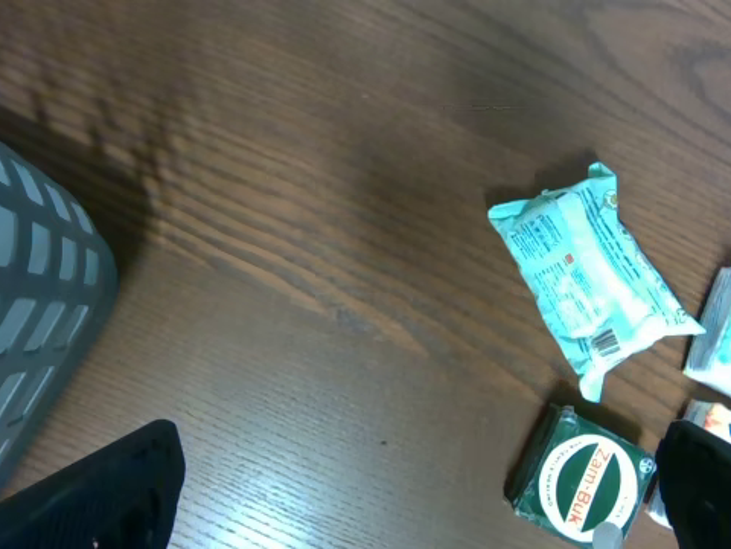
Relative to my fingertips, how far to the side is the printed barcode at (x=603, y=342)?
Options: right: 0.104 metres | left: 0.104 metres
right: 0.104 metres
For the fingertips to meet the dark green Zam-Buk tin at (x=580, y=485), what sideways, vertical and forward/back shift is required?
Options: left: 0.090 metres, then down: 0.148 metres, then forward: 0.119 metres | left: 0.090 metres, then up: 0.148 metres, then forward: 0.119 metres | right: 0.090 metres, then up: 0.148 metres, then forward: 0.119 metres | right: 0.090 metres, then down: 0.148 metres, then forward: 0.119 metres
right: 0.090 metres, then down: 0.148 metres, then forward: 0.119 metres
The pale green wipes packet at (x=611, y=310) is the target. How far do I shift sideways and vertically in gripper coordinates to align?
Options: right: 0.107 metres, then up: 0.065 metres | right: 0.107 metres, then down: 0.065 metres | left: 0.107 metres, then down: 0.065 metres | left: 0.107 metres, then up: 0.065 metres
right: 0.107 metres, then down: 0.065 metres
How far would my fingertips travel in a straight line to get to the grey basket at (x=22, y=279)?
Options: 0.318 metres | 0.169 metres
0.169 metres
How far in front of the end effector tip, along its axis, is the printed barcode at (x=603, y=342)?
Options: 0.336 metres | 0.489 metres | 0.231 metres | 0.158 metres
0.158 metres
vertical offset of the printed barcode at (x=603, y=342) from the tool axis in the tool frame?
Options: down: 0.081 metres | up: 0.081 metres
down: 0.081 metres
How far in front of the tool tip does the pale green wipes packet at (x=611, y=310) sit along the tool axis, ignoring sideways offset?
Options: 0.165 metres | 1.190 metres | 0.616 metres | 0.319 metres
0.165 metres
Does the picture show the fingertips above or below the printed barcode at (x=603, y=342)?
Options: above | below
below
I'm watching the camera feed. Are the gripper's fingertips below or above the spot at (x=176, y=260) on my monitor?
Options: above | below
below
